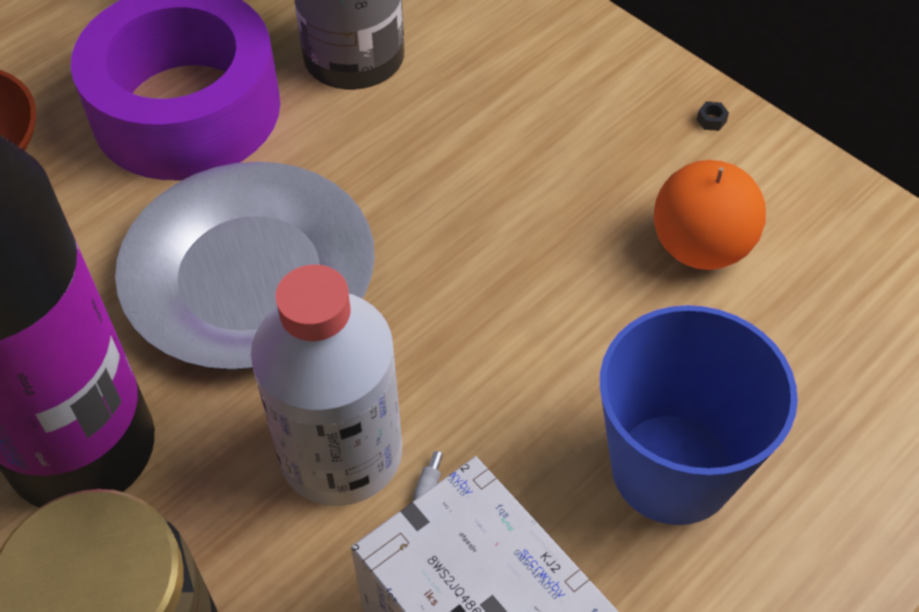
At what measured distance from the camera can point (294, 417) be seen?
52.7 cm

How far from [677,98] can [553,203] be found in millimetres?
116

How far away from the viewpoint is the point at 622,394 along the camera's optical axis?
58.4cm

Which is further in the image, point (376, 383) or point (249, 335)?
point (249, 335)

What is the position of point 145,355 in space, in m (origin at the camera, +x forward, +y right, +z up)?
(0.646, -0.167, -0.026)

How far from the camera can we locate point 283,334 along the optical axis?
1.679 ft

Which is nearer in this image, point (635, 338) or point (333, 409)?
point (333, 409)

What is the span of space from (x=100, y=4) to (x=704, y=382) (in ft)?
1.559

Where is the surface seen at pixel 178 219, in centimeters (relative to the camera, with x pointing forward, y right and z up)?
(68.5, -15.8, 4.9)

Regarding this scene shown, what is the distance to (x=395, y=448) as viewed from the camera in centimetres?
59.0

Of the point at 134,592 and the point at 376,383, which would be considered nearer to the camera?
the point at 134,592

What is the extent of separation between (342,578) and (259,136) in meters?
0.282

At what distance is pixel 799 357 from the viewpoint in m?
0.643

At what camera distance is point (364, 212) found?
70.1 centimetres

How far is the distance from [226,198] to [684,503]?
1.027ft

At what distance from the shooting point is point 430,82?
0.760 metres

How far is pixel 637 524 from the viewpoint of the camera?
0.589m
